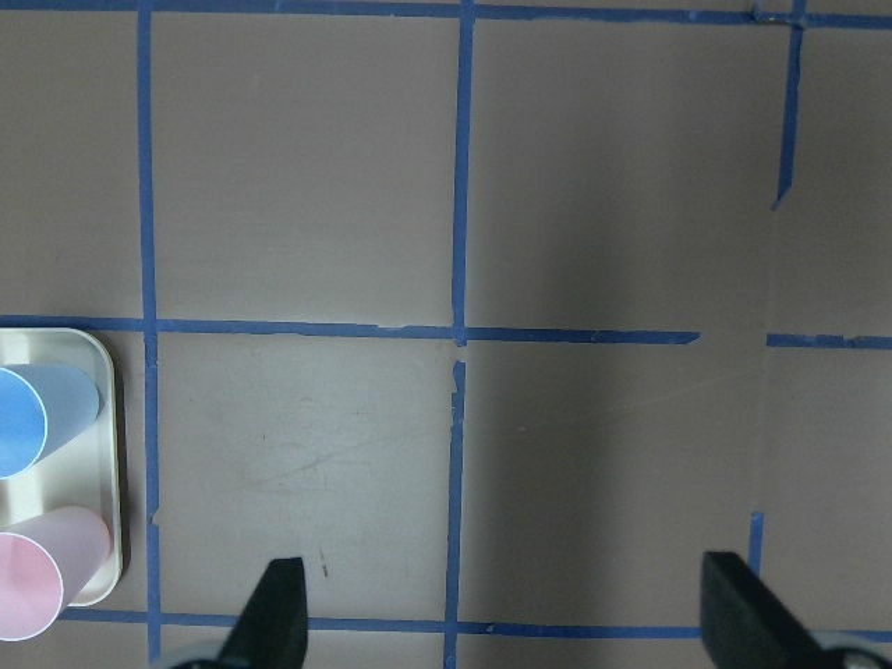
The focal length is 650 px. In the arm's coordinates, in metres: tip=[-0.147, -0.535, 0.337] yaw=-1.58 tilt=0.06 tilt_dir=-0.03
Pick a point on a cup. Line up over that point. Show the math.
Cup: pixel (53, 551)
Spot straight below the gripper: (469, 387)
Error right in the picture ≈ -0.285 m
Error up in the picture ≈ -0.098 m
Picture right, in the arm's axes = (cos(yaw), sin(yaw)) = (cos(-1.58), sin(-1.58)) = (-0.009, -1.000)
Picture up, in the arm's axes = (-sin(yaw), cos(yaw)) = (1.000, -0.009)
Move = error right × picture right + error up × picture up = -0.285 × (-0.009, -1.000) + (-0.098) × (1.000, -0.009) = (-0.095, 0.286) m
Goal = tip + move = (-0.147, -0.535) + (-0.095, 0.286) = (-0.242, -0.249) m
Distance to move = √((-0.095)² + 0.286²) = 0.301 m
Lined up already (within 0.02 m)? 0.301 ≥ 0.02, so no
